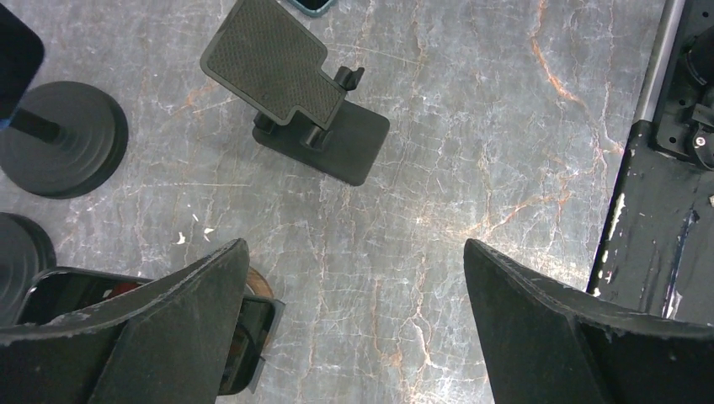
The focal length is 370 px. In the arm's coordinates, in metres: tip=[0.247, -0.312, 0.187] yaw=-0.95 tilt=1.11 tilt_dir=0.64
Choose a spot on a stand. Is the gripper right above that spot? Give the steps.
Stand: pixel (66, 136)
Going straight down, the gripper lands at: (367, 268)
Gap right in the picture ~ -0.270 m
Gap up in the picture ~ 0.118 m
Picture right, in the arm's axes = (cos(yaw), sin(yaw)) = (cos(-0.95), sin(-0.95)) = (0.582, -0.813)
Picture up, in the arm's axes = (-sin(yaw), cos(yaw)) = (0.813, 0.582)
Move = gap right * picture right + gap up * picture up = -0.270 * (0.582, -0.813) + 0.118 * (0.813, 0.582) = (-0.061, 0.288) m
New position = tip + move = (0.247, -0.312) + (-0.061, 0.288) = (0.186, -0.024) m
Length of the move = sqrt((-0.061)**2 + 0.288**2) = 0.294 m
Lined up (within 0.02 m)? 0.294 >= 0.02, so no
